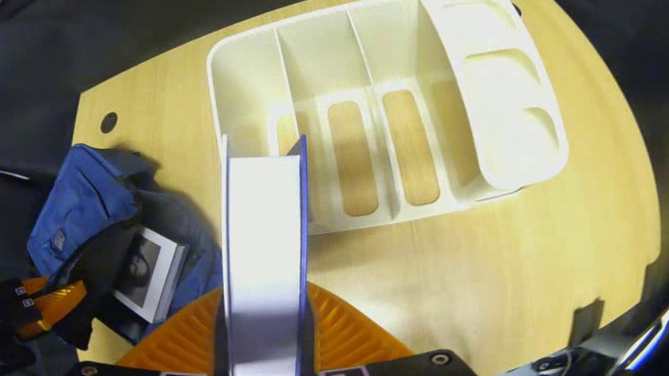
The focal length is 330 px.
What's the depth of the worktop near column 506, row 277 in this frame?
Estimated at 36.7 cm.
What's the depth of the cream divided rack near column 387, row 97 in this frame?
Estimated at 43.8 cm.
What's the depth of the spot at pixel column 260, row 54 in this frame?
Estimated at 33.1 cm.
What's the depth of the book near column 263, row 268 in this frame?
Estimated at 12.3 cm.
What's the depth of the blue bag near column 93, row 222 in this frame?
Estimated at 40.4 cm.
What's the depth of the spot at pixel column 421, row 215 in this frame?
Estimated at 40.0 cm.
